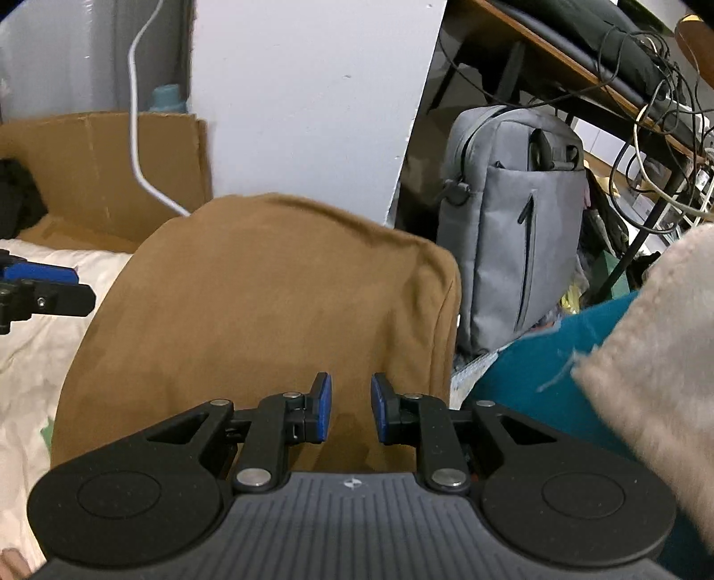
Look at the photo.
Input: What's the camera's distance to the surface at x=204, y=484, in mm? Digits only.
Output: 51
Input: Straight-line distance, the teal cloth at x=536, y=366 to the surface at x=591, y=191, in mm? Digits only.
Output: 790
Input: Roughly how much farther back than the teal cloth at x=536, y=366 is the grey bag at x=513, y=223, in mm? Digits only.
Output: 147
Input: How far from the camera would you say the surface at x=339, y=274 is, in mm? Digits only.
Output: 250
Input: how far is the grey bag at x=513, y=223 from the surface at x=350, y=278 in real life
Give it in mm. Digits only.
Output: 206
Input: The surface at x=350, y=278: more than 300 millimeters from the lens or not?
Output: no
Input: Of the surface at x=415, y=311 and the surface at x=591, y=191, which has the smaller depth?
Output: surface at x=415, y=311
